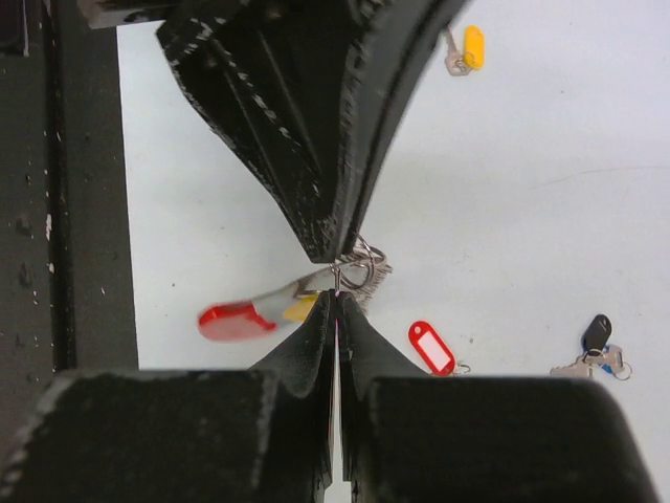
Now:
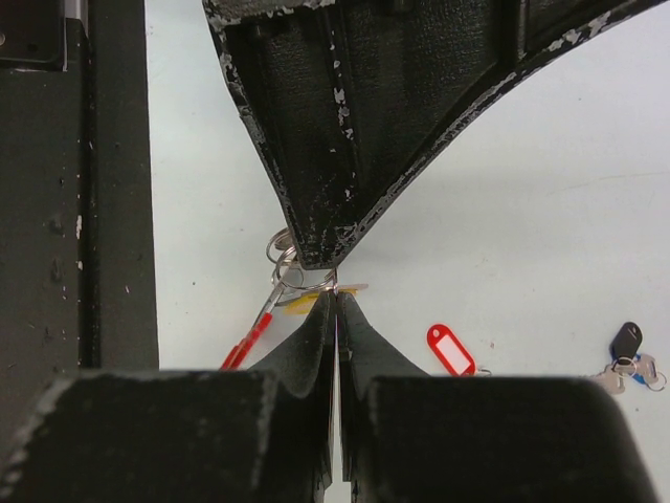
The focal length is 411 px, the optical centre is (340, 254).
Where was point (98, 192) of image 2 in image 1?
[69, 188]
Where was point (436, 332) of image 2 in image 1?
[417, 329]
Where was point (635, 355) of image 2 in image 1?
[605, 346]
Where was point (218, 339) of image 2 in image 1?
[199, 341]
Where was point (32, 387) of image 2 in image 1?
[4, 396]
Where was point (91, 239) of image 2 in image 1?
[62, 239]
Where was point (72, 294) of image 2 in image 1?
[44, 299]
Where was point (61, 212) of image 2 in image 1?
[28, 211]
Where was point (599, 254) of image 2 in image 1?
[575, 248]
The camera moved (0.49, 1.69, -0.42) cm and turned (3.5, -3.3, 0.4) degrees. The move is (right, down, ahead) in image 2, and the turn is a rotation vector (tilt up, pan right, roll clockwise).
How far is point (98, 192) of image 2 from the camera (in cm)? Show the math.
In image 1: (69, 188)
Lens distortion: small
With the camera's turn undone = (69, 188) rotated by (-3.5, 3.3, -0.4) degrees = (103, 217)
Disparity in y = 217 - 192 = 25 px
Pixels from centre = 217 - 254 = -37 px
Depth = (focal length * move down - pixels from centre * move ahead) / disparity = (411 * 1.69 - (-37) * (-0.42)) / 25 = (694.59 - 15.54) / 25 = 679.05 / 25 = 27.2 cm
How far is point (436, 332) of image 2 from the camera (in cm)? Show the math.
In image 1: (417, 329)
Lens distortion: small
With the camera's turn undone = (417, 329) rotated by (-3.5, 3.3, -0.4) degrees = (444, 356)
Disparity in y = 356 - 332 = 24 px
Pixels from centre = 356 - 254 = 102 px
Depth = (focal length * move down - pixels from centre * move ahead) / disparity = (411 * 1.69 - 102 * (-0.42)) / 24 = (694.59 - (-42.84)) / 24 = 737.43 / 24 = 30.7 cm
